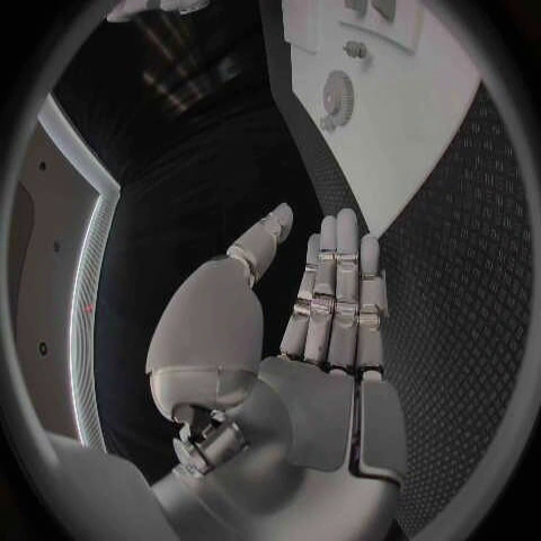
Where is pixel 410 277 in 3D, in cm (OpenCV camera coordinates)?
(14.8, 0.7, 12.5)

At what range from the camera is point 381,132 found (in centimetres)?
11.1

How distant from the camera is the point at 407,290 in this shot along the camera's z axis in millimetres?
132

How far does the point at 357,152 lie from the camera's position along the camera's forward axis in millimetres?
163

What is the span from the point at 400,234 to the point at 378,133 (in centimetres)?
9.1

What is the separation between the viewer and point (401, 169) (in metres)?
0.10

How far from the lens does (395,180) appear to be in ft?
0.39

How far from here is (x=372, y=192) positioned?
0.524 feet

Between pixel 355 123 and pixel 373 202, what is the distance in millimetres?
85

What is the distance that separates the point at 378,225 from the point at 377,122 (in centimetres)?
10.0

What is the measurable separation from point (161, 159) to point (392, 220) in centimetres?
180.5

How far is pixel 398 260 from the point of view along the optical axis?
14.2 cm

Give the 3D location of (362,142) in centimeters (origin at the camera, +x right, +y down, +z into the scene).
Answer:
(11.1, -12.7, 14.7)

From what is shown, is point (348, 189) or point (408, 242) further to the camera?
point (348, 189)

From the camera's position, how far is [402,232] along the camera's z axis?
0.415ft

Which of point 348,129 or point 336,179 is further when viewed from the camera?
point 336,179

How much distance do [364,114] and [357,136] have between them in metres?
0.03

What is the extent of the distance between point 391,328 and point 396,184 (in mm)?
148

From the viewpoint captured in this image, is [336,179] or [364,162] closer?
[364,162]

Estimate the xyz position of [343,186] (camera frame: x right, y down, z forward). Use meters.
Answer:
(0.119, -0.114, 0.231)

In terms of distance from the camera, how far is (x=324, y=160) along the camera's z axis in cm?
27.3
